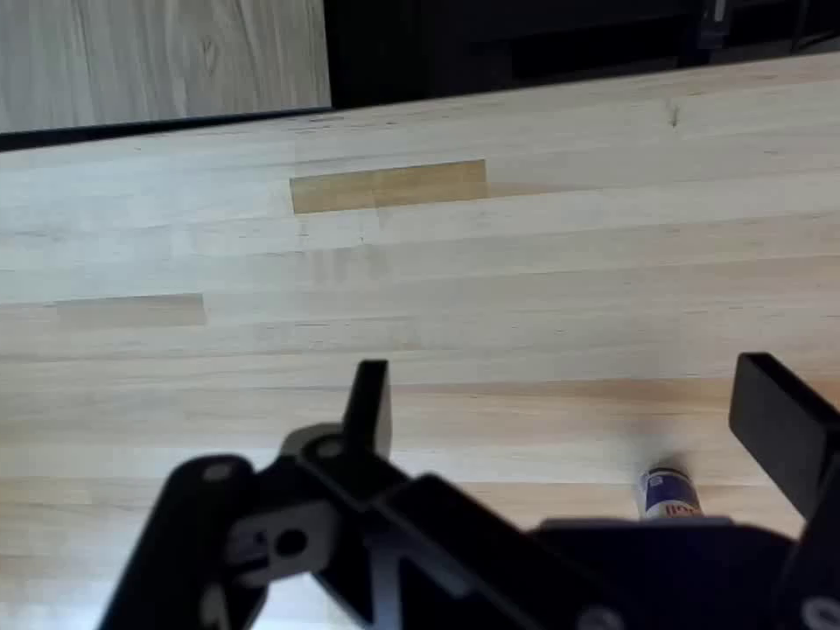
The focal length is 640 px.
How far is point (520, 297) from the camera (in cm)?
58.5
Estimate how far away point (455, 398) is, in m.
0.62
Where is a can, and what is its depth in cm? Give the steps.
Location: (666, 488)
Endpoints: (637, 493), (695, 491)
Size in the image = √((695 − 637)² + (493 − 491)²) = 58 px
True size ≈ 4.9 cm
Depth = focal length × true size / size in the image = 640 × 4.9 / 58 = 54.1 cm
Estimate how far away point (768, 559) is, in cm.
8.8
